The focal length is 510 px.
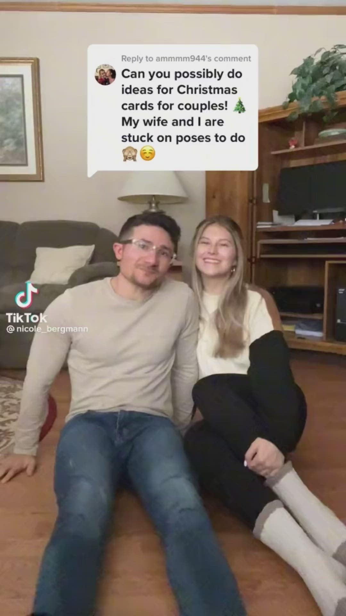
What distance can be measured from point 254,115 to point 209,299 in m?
0.42

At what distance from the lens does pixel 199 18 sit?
274 cm

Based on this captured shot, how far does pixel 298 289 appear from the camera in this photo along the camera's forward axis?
8.46 feet

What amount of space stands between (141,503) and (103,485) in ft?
0.87

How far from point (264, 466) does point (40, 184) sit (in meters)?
2.43

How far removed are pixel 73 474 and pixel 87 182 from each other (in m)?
2.28

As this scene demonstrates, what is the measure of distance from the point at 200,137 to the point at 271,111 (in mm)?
1573

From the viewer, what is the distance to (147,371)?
3.57 ft

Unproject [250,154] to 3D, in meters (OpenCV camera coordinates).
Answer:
(0.18, -0.35, 1.18)

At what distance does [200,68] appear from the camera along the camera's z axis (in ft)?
3.54

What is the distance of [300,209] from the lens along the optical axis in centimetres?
253

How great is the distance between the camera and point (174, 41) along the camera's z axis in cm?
273

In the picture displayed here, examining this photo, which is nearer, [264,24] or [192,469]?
[192,469]

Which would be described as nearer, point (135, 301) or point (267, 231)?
point (135, 301)

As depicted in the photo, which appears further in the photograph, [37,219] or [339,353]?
[37,219]

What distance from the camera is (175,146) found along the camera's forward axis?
112cm

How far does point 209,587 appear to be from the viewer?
2.38 feet

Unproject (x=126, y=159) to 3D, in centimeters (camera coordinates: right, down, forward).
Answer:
(-10, -33, 113)

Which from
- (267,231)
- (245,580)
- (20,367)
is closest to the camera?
(245,580)

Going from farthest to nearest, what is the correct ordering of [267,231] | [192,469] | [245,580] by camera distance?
[267,231]
[192,469]
[245,580]

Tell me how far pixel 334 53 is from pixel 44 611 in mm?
2499

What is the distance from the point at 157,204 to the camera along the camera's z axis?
8.84 feet

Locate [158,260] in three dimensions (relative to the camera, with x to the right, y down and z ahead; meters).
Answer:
(-0.03, -0.10, 1.08)
